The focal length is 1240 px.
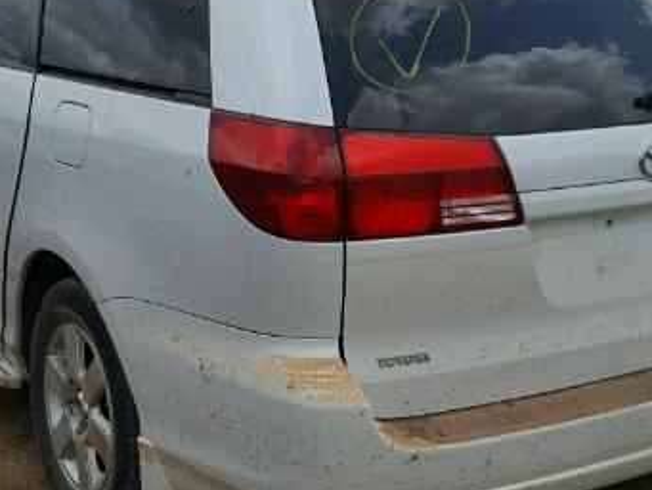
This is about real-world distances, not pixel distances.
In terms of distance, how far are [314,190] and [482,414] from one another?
1.97ft

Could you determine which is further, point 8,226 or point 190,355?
point 8,226

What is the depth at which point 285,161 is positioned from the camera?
7.83 feet

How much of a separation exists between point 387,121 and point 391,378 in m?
0.51

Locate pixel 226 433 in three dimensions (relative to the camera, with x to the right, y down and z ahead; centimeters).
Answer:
(-20, 38, 253)

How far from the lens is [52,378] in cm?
329

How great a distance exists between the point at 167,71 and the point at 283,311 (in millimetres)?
657

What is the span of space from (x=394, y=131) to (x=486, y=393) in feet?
1.92

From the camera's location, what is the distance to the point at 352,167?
7.82 feet

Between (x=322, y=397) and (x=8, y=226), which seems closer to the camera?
(x=322, y=397)

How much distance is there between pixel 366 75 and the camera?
246 cm

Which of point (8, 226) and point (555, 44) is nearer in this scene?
point (555, 44)

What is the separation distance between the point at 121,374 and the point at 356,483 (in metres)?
0.69

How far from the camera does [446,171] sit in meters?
2.43

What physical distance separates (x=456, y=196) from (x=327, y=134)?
0.92 feet

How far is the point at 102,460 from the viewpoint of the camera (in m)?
3.09

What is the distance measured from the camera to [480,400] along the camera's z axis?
2.59m

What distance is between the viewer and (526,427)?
2.57 meters

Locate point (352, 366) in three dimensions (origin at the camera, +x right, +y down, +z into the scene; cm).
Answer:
(5, 24, 246)

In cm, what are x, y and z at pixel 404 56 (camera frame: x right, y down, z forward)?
(16, -38, 250)

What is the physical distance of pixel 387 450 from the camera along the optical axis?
244 cm
